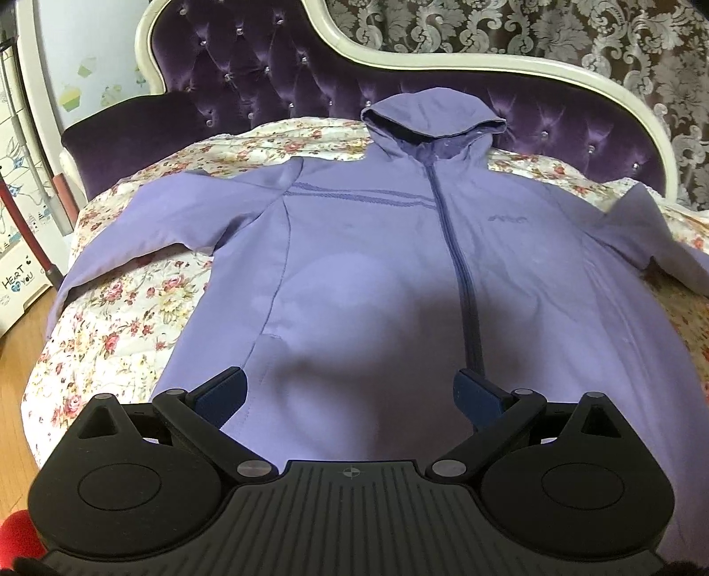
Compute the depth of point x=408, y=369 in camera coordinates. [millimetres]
189
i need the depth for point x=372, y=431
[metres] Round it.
0.16
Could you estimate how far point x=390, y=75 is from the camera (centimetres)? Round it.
55
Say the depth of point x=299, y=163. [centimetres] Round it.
37
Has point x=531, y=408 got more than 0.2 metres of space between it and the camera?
no
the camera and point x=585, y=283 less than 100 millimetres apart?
no
